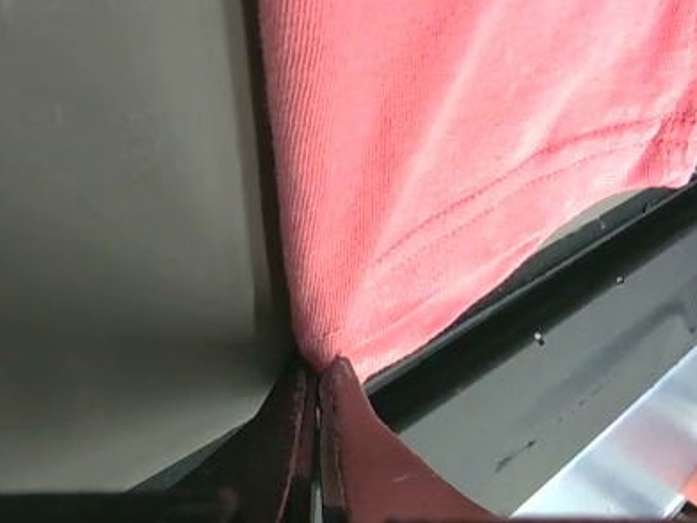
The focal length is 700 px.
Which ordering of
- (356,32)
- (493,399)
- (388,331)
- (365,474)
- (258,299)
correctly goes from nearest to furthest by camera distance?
(365,474)
(356,32)
(258,299)
(388,331)
(493,399)

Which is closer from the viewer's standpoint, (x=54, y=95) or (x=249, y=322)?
(x=54, y=95)

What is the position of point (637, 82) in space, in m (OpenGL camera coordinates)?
(0.077, 0.048, -0.190)

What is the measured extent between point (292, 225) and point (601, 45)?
0.095 meters

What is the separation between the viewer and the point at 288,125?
0.108m

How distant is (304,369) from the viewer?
5.30 inches

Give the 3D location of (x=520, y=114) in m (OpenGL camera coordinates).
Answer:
(0.038, 0.032, -0.157)

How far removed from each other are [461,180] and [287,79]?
61mm

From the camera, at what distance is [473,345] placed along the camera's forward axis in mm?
224

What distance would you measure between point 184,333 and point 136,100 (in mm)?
44

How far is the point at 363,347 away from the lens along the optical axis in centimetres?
15.2

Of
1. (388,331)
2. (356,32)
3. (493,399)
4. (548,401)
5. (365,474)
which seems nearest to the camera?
(365,474)

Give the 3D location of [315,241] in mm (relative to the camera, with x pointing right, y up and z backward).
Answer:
(-6, 4, -125)

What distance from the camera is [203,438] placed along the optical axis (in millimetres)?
138

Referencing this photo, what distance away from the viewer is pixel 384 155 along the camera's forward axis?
0.416ft

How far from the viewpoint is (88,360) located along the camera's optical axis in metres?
0.107

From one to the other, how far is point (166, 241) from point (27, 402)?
1.28 inches

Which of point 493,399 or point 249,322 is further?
point 493,399

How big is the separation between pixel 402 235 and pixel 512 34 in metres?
0.046

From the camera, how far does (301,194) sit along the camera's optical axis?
117 millimetres

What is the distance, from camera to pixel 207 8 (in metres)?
0.092

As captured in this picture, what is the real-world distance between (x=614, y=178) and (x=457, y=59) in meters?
0.101

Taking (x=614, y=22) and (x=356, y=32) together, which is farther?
(x=614, y=22)
